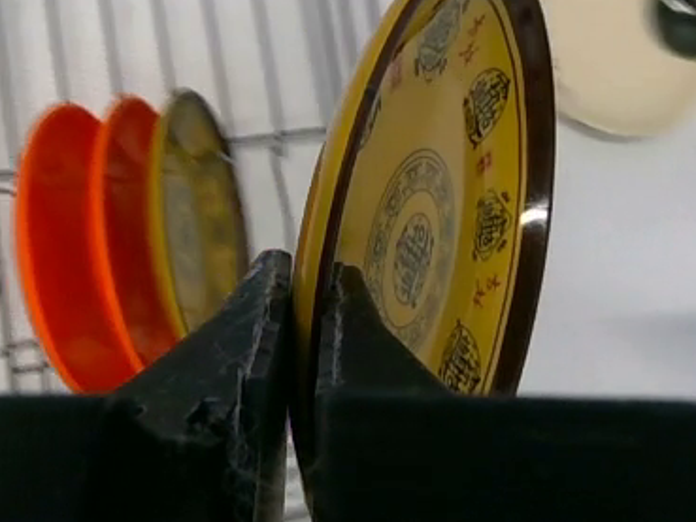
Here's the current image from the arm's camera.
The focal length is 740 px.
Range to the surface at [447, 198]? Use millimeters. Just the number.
197
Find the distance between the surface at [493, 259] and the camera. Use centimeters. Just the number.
21.8
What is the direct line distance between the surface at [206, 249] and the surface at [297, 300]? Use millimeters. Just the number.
257
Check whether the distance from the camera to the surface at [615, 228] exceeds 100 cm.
No
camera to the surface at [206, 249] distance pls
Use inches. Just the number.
14.6
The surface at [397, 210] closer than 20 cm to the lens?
Yes
